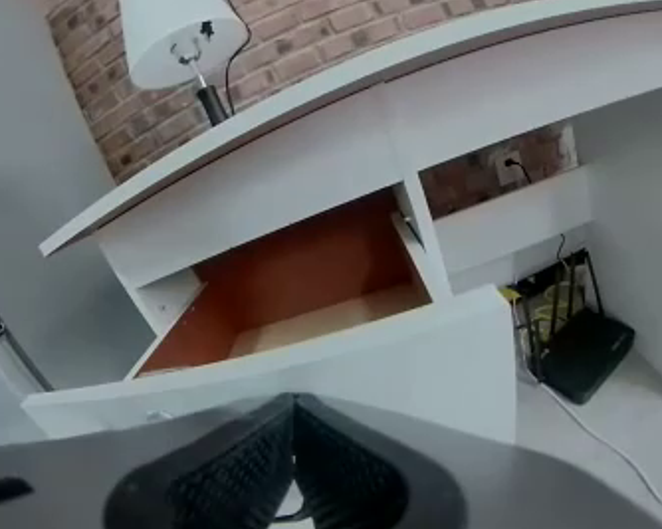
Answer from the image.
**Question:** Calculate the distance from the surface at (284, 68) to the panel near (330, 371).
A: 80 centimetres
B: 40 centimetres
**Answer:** A

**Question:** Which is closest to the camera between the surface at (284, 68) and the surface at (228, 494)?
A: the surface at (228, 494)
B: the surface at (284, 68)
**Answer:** A

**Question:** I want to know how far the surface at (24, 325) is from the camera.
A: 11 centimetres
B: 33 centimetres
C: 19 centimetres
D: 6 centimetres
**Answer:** B

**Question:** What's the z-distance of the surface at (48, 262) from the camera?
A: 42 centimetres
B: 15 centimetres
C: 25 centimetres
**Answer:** A

